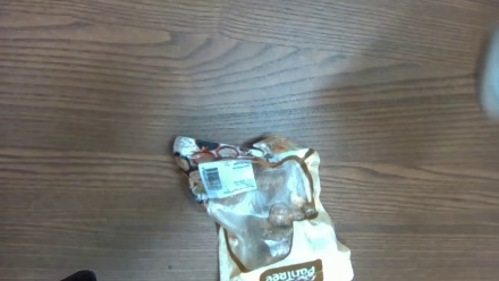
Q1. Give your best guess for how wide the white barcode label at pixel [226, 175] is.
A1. Approximately 0.047 metres

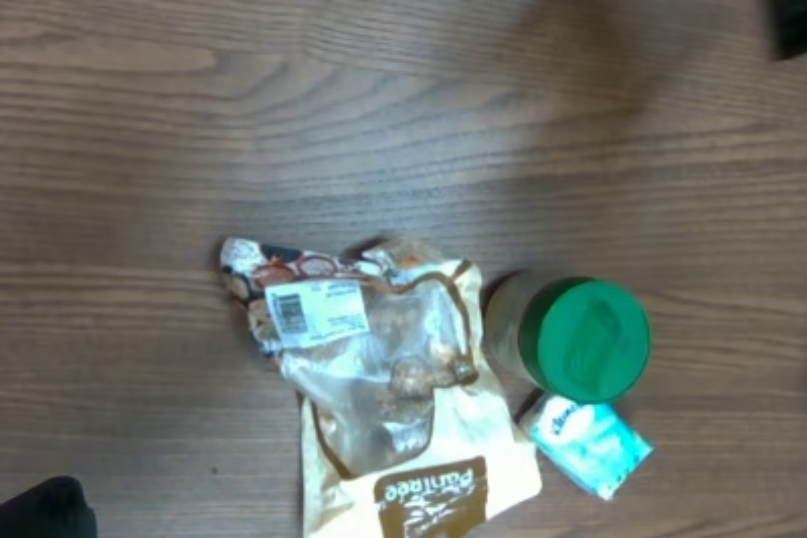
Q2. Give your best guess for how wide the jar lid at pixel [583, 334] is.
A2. Approximately 0.069 metres

